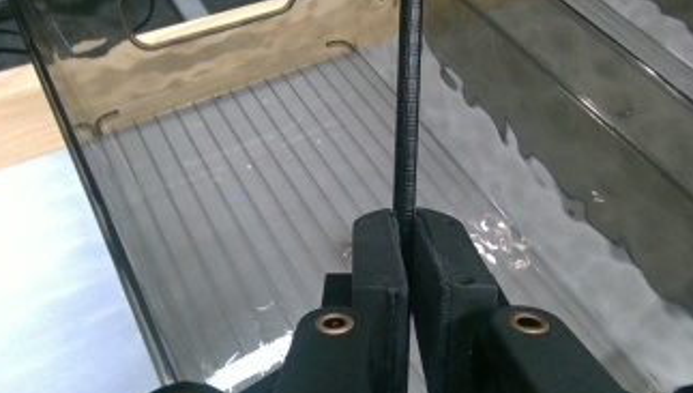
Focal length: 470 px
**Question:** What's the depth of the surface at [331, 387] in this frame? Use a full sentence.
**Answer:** As far as I can tell, the surface at [331, 387] is 5.7 cm from the camera.

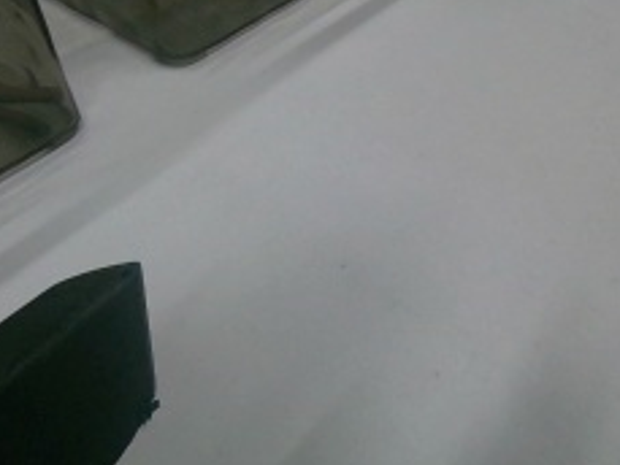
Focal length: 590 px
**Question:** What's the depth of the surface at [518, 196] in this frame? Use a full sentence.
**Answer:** As far as I can tell, the surface at [518, 196] is 18.1 cm from the camera.

